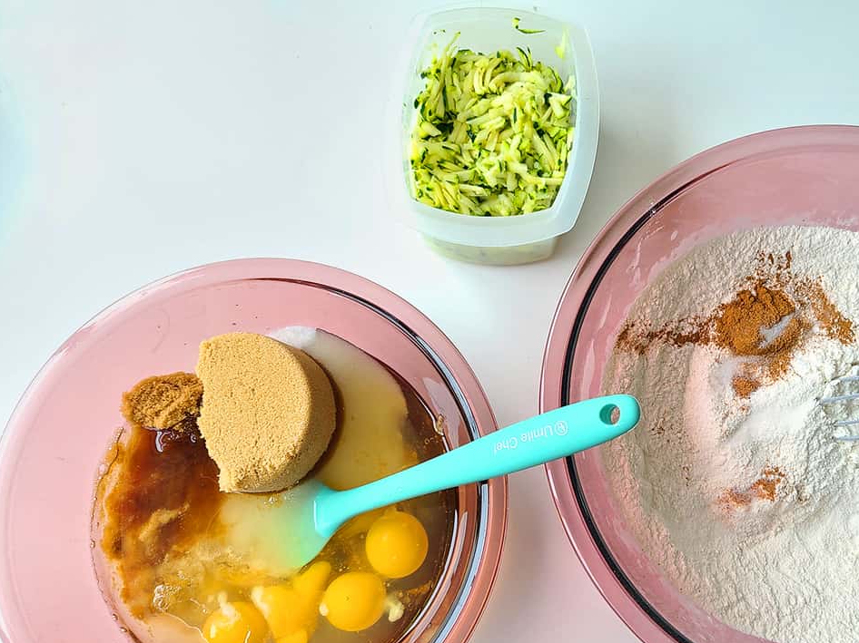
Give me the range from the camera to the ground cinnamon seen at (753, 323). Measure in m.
0.550 meters
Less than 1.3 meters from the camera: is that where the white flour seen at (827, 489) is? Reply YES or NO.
YES
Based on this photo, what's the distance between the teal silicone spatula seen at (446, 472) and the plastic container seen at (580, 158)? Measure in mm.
195 millimeters
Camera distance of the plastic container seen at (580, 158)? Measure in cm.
54.8 centimeters
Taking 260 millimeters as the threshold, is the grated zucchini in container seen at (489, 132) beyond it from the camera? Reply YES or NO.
YES
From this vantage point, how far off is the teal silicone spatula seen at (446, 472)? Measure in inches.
19.2 inches
